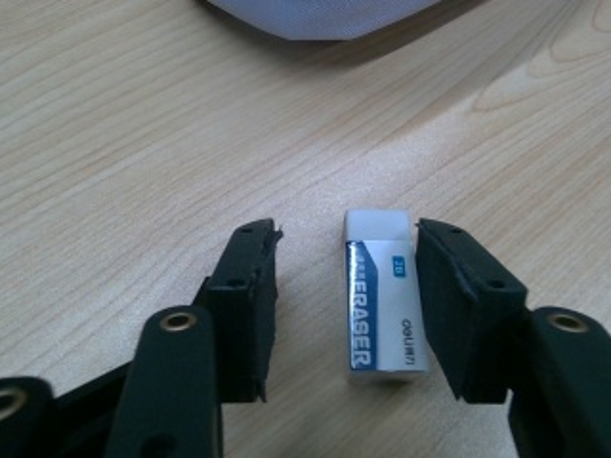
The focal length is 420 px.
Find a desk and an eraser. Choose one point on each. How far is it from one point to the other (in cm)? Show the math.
Desk: pixel (92, 144), depth: about 13.6 cm
Eraser: pixel (384, 294), depth: about 8.9 cm
Gap in the image plane: about 9.7 cm
Depth gap = 13.6 - 8.9 = 4.7 cm
Distance = sqrt(gap in the image plane^2 + depth gap^2) = sqrt(9.7^2 + 4.7^2) = 10.8 cm
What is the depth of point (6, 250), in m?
0.117
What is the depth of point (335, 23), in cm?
13.3
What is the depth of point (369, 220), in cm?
11.2
